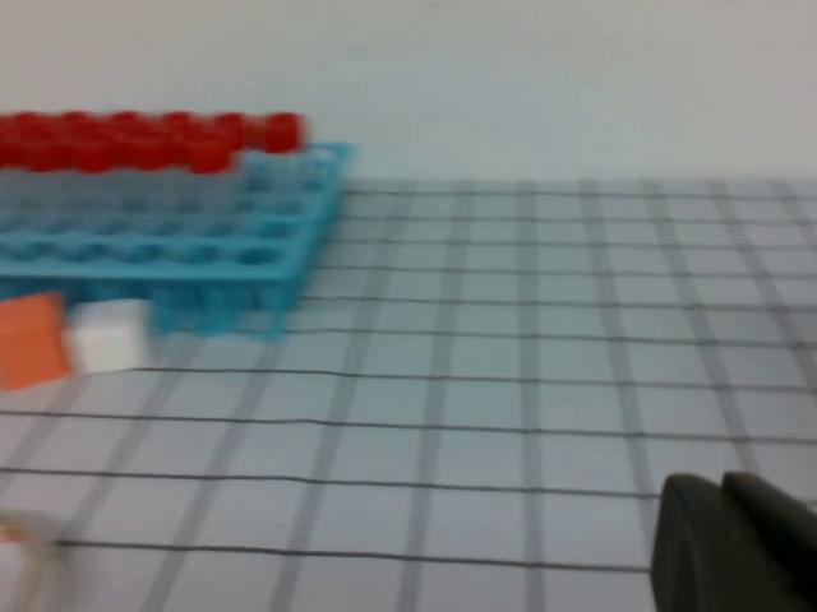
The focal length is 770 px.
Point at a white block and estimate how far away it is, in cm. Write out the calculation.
Position in the image: (106, 341)
Edge pixels: (108, 301), (108, 370)
Span in pixels = 370 − 301 = 69 px
Real span ≈ 3.6 cm
Depth = focal length × real span ÷ span in pixels = 770 × 3.6 ÷ 69 = 40.2 cm
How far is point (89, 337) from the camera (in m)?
0.382
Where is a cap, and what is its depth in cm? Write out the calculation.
Position in the image: (285, 128)
Edge pixels: (266, 133), (307, 133)
Span in pixels = 307 − 266 = 41 px
Real span ≈ 2.3 cm
Depth = focal length × real span ÷ span in pixels = 770 × 2.3 ÷ 41 = 43.2 cm
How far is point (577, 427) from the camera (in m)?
0.356
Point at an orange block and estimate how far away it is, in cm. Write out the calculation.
Position in the image: (32, 349)
Edge pixels: (26, 298), (36, 383)
Span in pixels = √((36 − 26)² + (383 − 298)²) = 86 px
Real span ≈ 4.3 cm
Depth = focal length × real span ÷ span in pixels = 770 × 4.3 ÷ 86 = 38.5 cm
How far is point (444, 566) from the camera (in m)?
0.292
